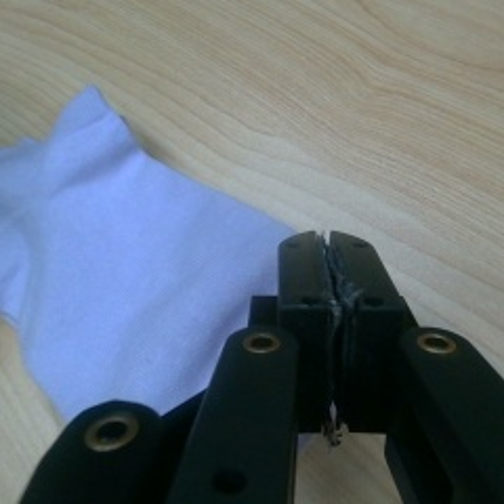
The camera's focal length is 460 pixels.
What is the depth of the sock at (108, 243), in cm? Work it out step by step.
True span ≈ 8.5 cm
Edge pixels: (23, 359), (165, 166)
Apparent span = √((165 − 23)² + (359 − 166)²) = 240 px
Distance = focal length × true span / apparent span = 460 × 8.5 / 240 = 16.3 cm
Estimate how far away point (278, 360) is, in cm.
6.9
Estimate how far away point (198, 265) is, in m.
0.166
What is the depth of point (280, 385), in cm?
6.4
